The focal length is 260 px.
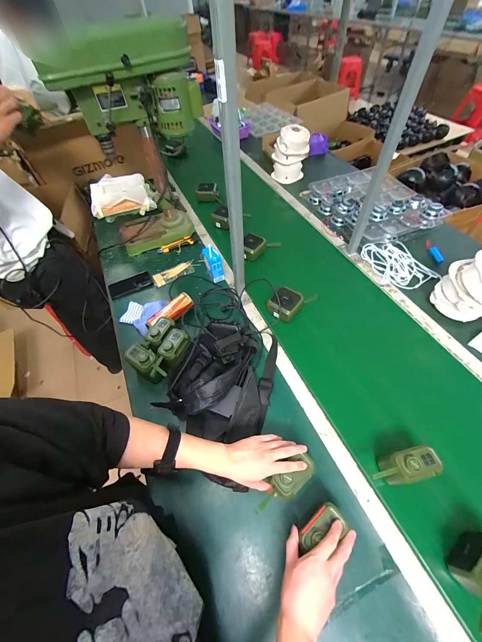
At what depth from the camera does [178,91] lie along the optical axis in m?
0.749

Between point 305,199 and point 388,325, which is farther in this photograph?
point 305,199

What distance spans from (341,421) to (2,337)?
1788 mm

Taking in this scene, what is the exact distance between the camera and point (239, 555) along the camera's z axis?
48.8 cm

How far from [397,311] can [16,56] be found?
1.936 meters

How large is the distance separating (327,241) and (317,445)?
788 mm

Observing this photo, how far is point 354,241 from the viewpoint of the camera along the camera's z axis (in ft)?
2.904

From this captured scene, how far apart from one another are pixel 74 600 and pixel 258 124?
2070 millimetres

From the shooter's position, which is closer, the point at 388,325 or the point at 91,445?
the point at 91,445

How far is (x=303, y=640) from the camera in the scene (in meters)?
0.333

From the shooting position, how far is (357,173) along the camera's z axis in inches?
46.24

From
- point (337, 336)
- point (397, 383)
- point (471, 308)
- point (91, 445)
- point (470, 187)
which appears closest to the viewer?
point (91, 445)

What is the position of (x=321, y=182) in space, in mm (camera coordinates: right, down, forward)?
(358, -617, 1134)

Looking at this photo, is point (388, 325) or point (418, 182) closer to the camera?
point (388, 325)

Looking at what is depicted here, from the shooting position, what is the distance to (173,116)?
766 mm

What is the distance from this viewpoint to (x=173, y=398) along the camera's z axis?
595 mm

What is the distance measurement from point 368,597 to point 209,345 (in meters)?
0.584

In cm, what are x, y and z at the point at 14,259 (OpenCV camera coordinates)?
(-66.7, -18.3, 75.4)

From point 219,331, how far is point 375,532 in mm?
549

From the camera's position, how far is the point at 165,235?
1031mm

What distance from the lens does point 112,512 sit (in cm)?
30.7

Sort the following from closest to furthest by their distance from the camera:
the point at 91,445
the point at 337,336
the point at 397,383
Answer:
the point at 91,445 → the point at 397,383 → the point at 337,336

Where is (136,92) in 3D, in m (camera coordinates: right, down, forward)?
(-0.289, -0.632, 0.707)
